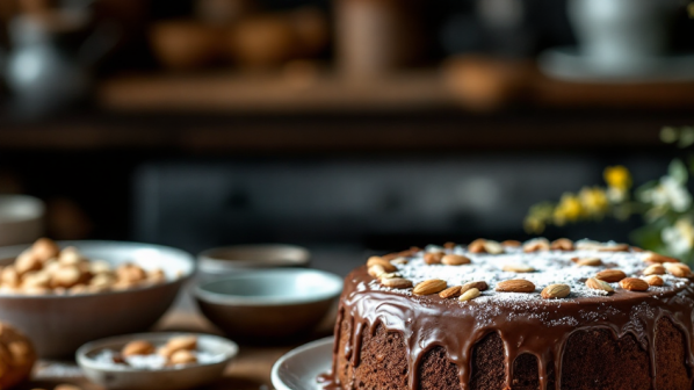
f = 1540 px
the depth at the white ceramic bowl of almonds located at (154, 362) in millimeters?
The camera's distance to the white ceramic bowl of almonds located at (154, 362) comes out to 976 mm.

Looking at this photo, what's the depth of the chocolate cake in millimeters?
The camera is separated from the chocolate cake by 783 mm.

